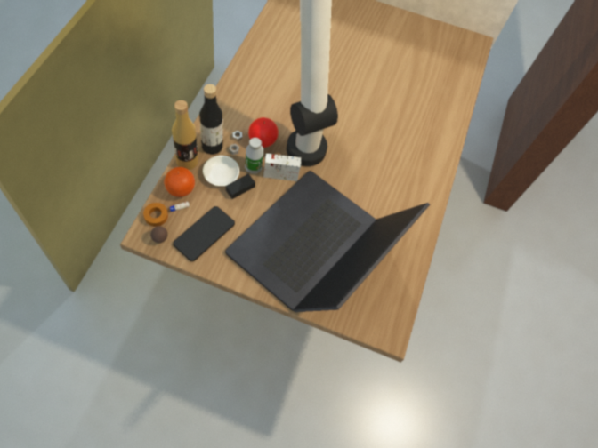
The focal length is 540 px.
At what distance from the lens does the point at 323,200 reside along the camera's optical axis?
145.8 cm

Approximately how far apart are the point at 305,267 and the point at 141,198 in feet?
3.246

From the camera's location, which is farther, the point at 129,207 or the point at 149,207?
the point at 129,207

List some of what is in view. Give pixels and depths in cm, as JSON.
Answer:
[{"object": "phone", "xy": [204, 234], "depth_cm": 137.3}, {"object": "box", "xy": [282, 167], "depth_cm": 143.8}, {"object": "bowl", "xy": [221, 171], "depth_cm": 147.5}]

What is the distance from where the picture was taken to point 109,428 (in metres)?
1.686

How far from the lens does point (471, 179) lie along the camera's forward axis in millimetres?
2318

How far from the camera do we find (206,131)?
1.415 m

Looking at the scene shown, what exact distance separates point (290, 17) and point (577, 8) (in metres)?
1.039

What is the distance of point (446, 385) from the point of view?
1886 mm

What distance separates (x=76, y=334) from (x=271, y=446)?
0.754 metres

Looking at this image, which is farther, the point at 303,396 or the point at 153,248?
the point at 303,396

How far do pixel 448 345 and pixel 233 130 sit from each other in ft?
3.523

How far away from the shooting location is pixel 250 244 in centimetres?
137.1

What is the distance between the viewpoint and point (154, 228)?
1.333m

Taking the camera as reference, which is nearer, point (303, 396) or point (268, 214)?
point (268, 214)

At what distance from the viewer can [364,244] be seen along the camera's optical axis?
4.369 feet

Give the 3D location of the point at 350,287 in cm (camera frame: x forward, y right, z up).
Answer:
(115.2, 10.7, -13.3)

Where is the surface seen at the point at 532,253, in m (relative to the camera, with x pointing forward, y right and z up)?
(2.178, 0.902, -0.115)
